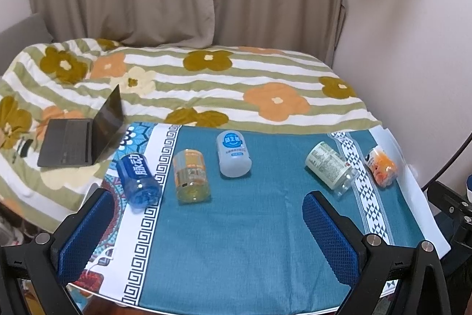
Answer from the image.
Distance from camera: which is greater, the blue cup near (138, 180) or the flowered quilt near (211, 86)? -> flowered quilt
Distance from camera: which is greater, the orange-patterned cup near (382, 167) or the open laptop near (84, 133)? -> open laptop
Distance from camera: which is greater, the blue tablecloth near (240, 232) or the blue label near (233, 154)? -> blue label
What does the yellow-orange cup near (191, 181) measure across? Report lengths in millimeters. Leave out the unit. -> 56
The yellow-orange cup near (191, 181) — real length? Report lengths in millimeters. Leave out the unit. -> 98
